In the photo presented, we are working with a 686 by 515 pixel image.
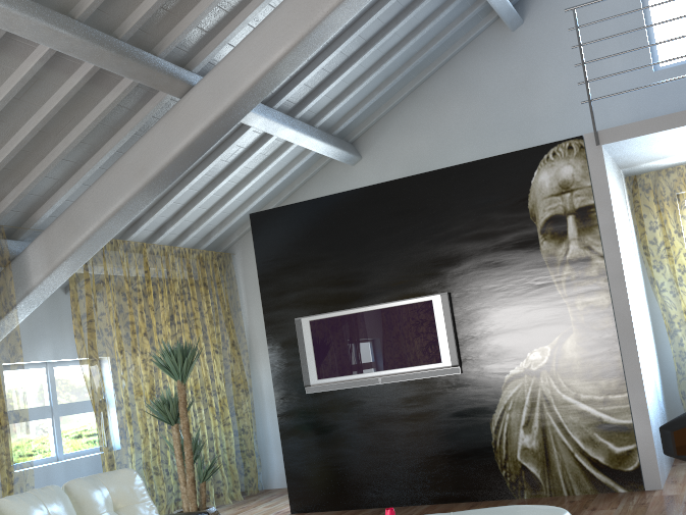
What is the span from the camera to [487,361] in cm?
701

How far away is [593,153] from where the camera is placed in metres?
6.80

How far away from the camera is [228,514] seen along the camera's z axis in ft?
26.3

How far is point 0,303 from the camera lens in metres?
11.0

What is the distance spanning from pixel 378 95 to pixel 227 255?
7.79 meters

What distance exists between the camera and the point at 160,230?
8.59 metres

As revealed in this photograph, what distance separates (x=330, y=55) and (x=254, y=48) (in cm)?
153

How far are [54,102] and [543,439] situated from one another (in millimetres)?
4250

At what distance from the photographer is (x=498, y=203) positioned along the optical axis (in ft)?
23.1

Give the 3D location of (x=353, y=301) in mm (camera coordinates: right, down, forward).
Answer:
(82, 363, 7468)

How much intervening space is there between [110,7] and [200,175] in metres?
2.59

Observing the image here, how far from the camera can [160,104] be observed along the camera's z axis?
666cm

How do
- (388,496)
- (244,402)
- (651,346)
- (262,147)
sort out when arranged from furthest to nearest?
(244,402) > (262,147) > (651,346) > (388,496)

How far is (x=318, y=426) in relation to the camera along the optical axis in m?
7.52

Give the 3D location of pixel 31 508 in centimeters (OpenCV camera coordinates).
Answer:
(-137, 110, 385)

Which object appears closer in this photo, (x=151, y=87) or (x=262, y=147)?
(x=151, y=87)

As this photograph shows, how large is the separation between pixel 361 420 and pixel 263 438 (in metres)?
2.49

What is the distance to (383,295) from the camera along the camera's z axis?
290 inches

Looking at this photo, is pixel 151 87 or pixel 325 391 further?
pixel 325 391

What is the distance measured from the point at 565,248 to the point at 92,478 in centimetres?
397

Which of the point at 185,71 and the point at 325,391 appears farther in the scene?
the point at 325,391

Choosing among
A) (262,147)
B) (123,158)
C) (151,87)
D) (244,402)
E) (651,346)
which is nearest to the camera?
(151,87)

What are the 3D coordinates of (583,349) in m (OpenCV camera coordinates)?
(1.76, 0.68, 6.75)
